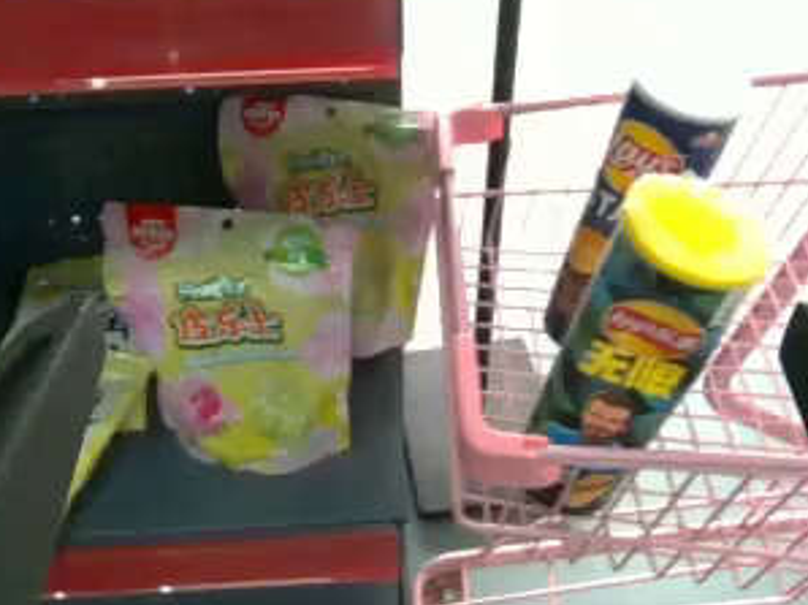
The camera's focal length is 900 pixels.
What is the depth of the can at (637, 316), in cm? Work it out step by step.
Real size ≈ 6.4 cm
Opposite edges: (586, 294), (713, 349)
Size in pixels = √((713 − 586)² + (349 − 294)²) = 138 px
Distance from the camera = focal length × real size ÷ size in pixels = 900 × 6.4 ÷ 138 = 41.7 cm
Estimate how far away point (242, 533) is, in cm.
64.4
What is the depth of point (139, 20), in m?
0.329
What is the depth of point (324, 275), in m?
0.566
